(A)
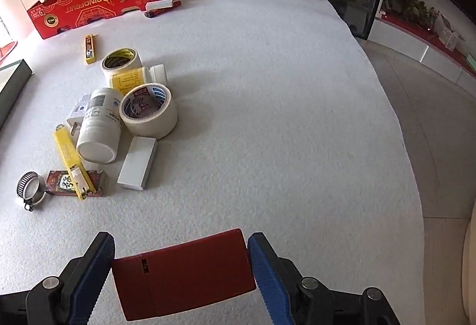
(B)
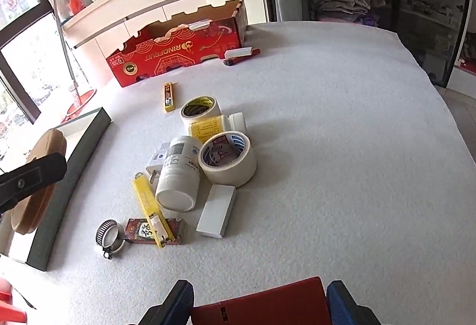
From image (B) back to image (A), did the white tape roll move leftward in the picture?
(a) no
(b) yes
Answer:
b
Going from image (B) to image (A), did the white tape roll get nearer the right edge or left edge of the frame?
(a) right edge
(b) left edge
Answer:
b
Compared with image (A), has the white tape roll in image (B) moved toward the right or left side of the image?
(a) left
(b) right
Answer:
b
